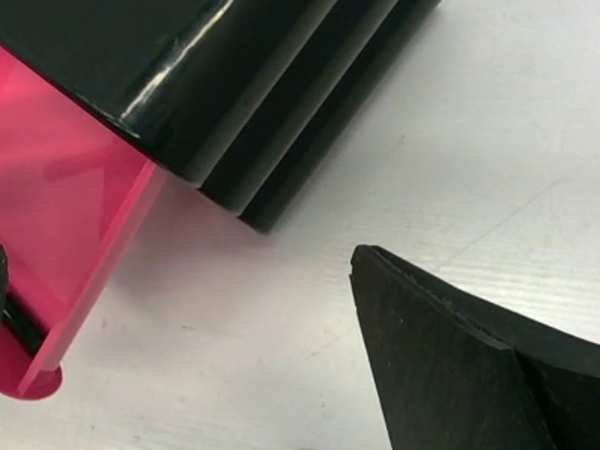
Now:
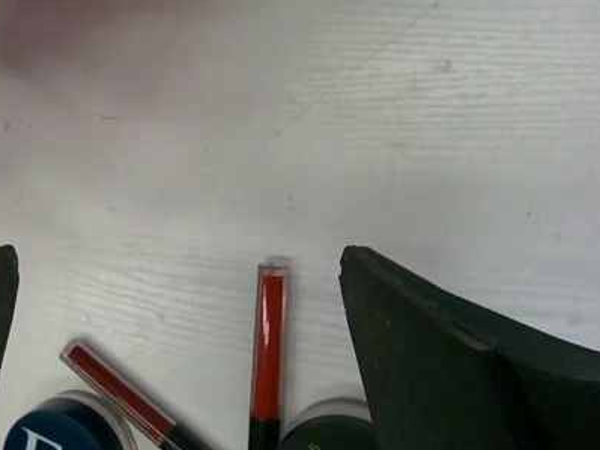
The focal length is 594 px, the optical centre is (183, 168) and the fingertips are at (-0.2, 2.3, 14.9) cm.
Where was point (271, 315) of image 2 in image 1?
out of view
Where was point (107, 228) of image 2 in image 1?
[177, 414]
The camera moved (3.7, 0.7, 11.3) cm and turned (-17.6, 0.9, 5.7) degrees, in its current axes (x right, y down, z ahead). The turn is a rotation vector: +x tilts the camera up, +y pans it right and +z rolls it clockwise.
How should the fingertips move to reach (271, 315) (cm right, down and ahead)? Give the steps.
Same point in image 1: out of view, so can't triangulate
Estimated depth ≈ 25.2 cm
Right of the camera = (x − centre x) × depth ÷ focal length = (271 − 183) × 25.2 ÷ 594 = 3.7 cm
Down from the camera = (y − centre y) × depth ÷ focal length = (315 − 168) × 25.2 ÷ 594 = 6.2 cm
From the fingertips = (right, down, depth) − fingertips = (3.7, 6.2, 25.2) − (-0.2, 2.3, 14.9) = (3.9, 3.9, 10.3) cm
Between the fingers? no
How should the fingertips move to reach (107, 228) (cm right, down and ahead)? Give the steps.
Same point in image 1: (177, 414)
Lens distortion: small
Without the rotation = (177, 414) rotated by (17.6, -0.9, -5.7) degrees = (182, 219)
Disparity in x = 182 − 107 = 75 px
Pixels from centre = 182 − 183 = -1 px
Depth = (focal length × move right − pixels from centre × move ahead) ÷ disparity = (594 × 3.7 − (-1) × 11.3) ÷ 75 = (2197.8 − (-11.3)) ÷ 75 = 2209.1 ÷ 75 = 29.5 cm
Right of the camera = (x − centre x) × depth ÷ focal length = (107 − 183) × 29.5 ÷ 594 = -3.8 cm
Down from the camera = (y − centre y) × depth ÷ focal length = (228 − 168) × 29.5 ÷ 594 = 3.0 cm
From the fingertips = (right, down, depth) − fingertips = (-3.8, 3.0, 29.5) − (-0.2, 2.3, 14.9) = (-3.6, 0.7, 14.6) cm
Between the fingers? no
